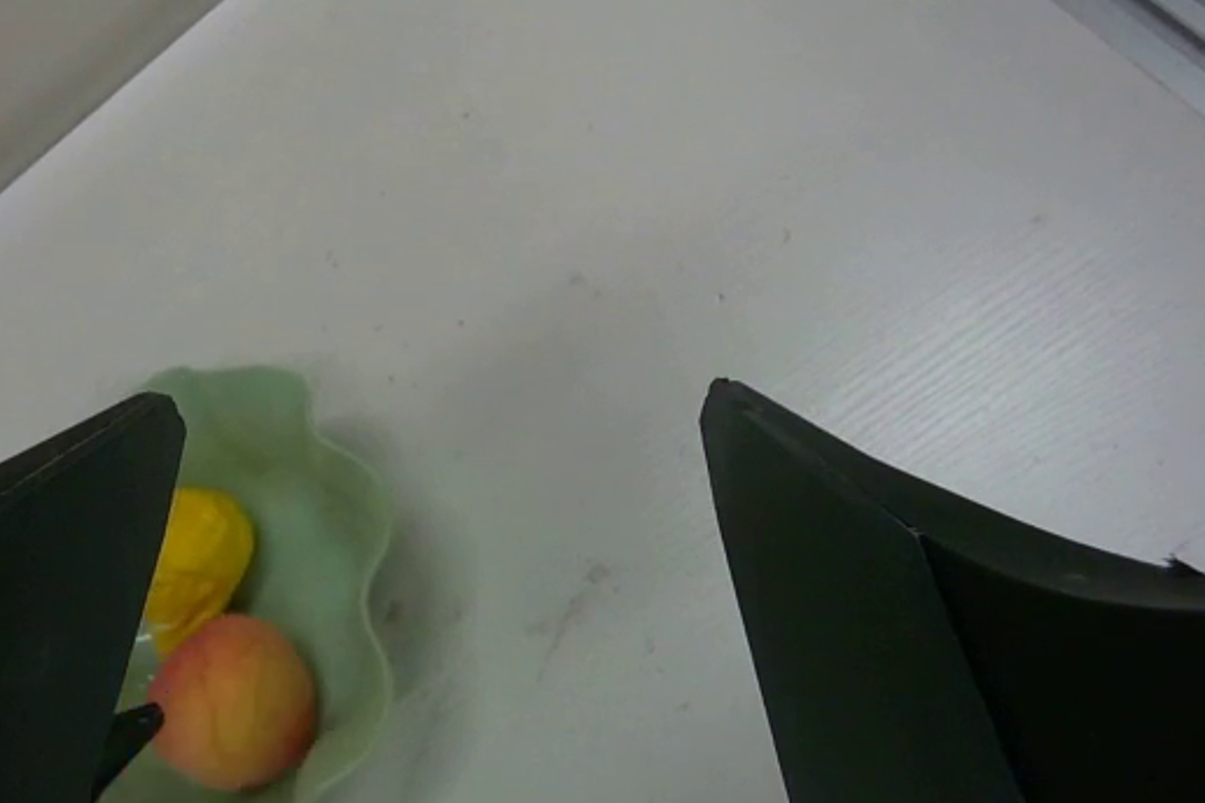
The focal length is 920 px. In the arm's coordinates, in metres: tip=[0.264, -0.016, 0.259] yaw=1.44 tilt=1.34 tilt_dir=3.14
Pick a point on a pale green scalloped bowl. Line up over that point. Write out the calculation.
Pale green scalloped bowl: at (321, 510)
Going straight down, the gripper lands at: (766, 581)
Error right in the image ≈ -0.195 m
Error up in the image ≈ 0.045 m
Image right, in the arm's axes = (cos(yaw), sin(yaw)) = (cos(1.44), sin(1.44)) = (0.130, 0.991)
Image up, in the arm's axes = (-sin(yaw), cos(yaw)) = (-0.991, 0.130)
Move = error right × image right + error up × image up = -0.195 × (0.130, 0.991) + 0.045 × (-0.991, 0.130) = (-0.070, -0.187) m
New position = tip + move = (0.264, -0.016) + (-0.070, -0.187) = (0.194, -0.203) m
Length of the move = √((-0.070)² + (-0.187)²) = 0.200 m
Already lined up (within 0.02 m)? 0.200 ≥ 0.02, so no
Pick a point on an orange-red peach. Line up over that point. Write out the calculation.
Orange-red peach: at (234, 689)
Going straight down, the gripper lands at: (766, 581)
Error right in the image ≈ -0.200 m
Error up in the image ≈ -0.034 m
Image right, in the arm's axes = (cos(yaw), sin(yaw)) = (cos(1.44), sin(1.44)) = (0.130, 0.991)
Image up, in the arm's axes = (-sin(yaw), cos(yaw)) = (-0.991, 0.130)
Move = error right × image right + error up × image up = -0.200 × (0.130, 0.991) + (-0.034) × (-0.991, 0.130) = (0.008, -0.203) m
New position = tip + move = (0.264, -0.016) + (0.008, -0.203) = (0.272, -0.219) m
Length of the move = √(0.008² + (-0.203)²) = 0.203 m
Already lined up (within 0.02 m)? 0.203 ≥ 0.02, so no
